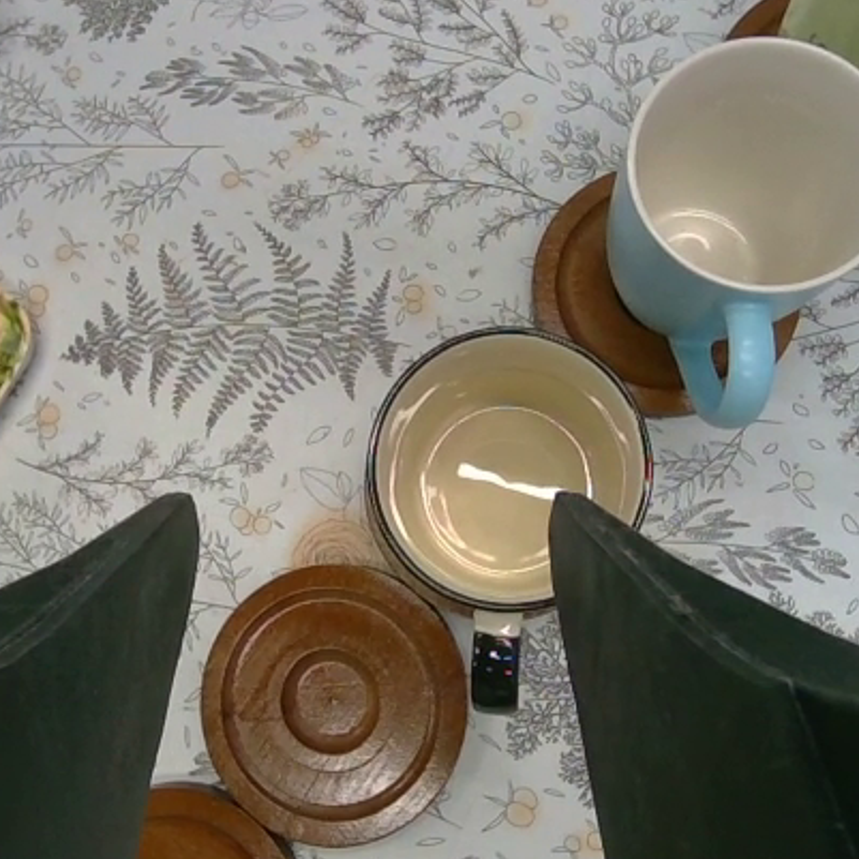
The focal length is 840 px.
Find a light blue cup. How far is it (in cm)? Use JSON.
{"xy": [761, 181], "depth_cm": 31.2}
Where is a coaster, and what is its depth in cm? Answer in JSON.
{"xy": [333, 673], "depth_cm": 34.3}
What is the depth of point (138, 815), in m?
0.114
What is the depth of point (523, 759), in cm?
33.3
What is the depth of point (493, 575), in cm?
32.7
